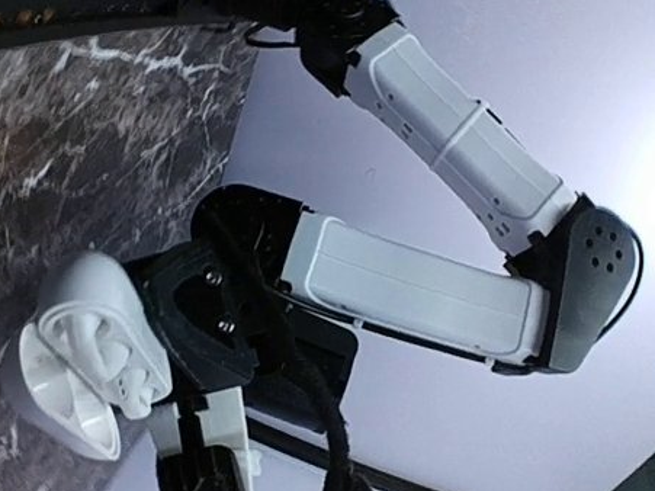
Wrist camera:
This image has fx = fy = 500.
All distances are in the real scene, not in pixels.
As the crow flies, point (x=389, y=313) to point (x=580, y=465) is 81cm.
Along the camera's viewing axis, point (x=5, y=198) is 24cm out.
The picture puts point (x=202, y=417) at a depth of 22cm.
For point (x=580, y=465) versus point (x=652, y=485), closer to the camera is point (x=580, y=465).
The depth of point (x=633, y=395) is 75cm.
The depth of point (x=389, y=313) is 31cm.
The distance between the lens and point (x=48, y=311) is 10cm.
